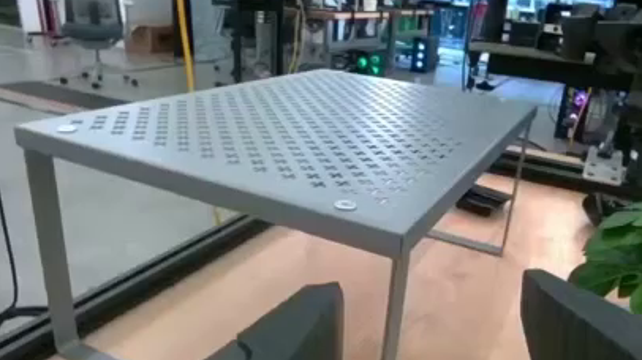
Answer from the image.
Quick one: depth of point (557, 215)?
Answer:
23.4 in
Compute the depth of point (271, 120) in camera coordinates.
Answer:
13.0 in
Please give distance of point (271, 120) from point (557, 215).
Answer:
16.6 in
Which is more close to camera, point (8, 0) or point (122, 359)?
Answer:
point (122, 359)
Where along the depth axis is point (97, 305), counting from the camera?
Answer:
14.9 in
So is point (97, 220) further from the camera than 67 in, would you say? True or false?
Answer:
true
Distance from point (122, 359) to point (494, 300)?
Answer:
11.2 in
Depth estimate for point (494, 300), please.
Answer:
16.4 in
